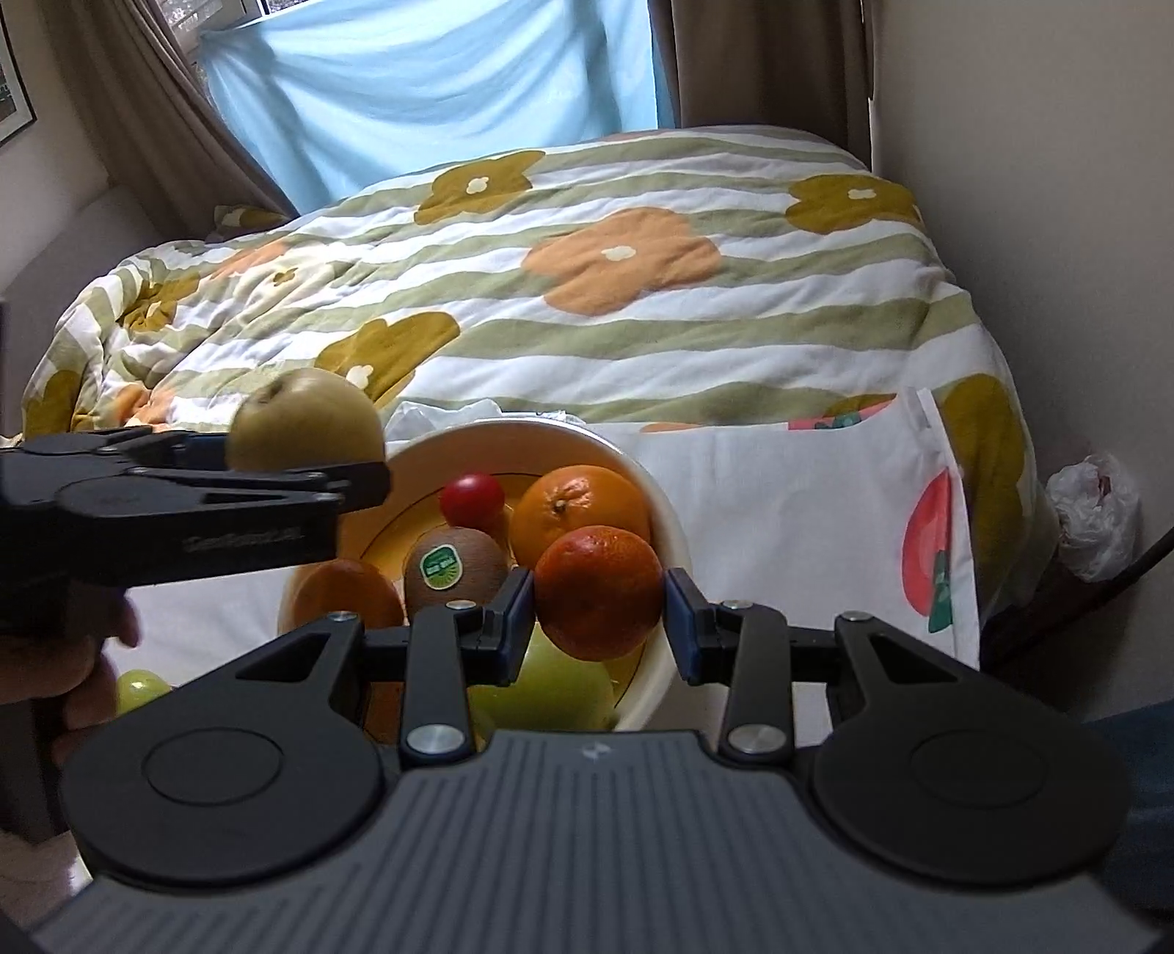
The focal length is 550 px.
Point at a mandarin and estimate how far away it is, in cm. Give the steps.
Location: (580, 494)
Edge pixels: (510, 527), (643, 496)
Span in the image = √((643 − 510)² + (527 − 496)²) = 137 px
Physical span ≈ 5.9 cm
Distance = focal length × physical span / span in the image = 550 × 5.9 / 137 = 23.7 cm
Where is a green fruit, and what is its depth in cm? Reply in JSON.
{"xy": [560, 693], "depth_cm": 17.8}
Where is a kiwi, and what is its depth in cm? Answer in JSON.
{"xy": [450, 564], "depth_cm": 22.7}
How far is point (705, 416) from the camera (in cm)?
54.1
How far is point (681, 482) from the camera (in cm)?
28.7
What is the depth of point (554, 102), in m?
1.262
